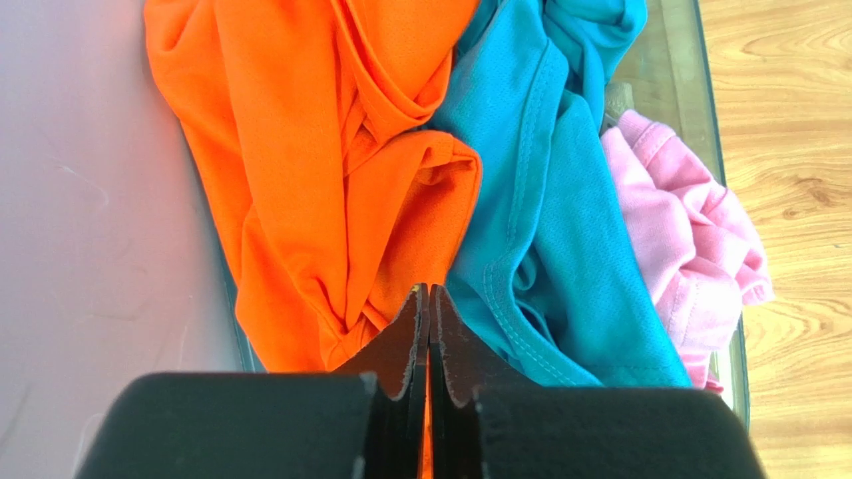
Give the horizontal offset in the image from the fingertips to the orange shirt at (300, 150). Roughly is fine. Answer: Left 5 cm.
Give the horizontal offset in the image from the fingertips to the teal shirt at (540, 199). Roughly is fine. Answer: Right 4 cm.
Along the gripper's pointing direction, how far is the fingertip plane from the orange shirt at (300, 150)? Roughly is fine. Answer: 6 cm.
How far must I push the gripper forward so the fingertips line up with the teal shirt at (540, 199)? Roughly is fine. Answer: 5 cm.
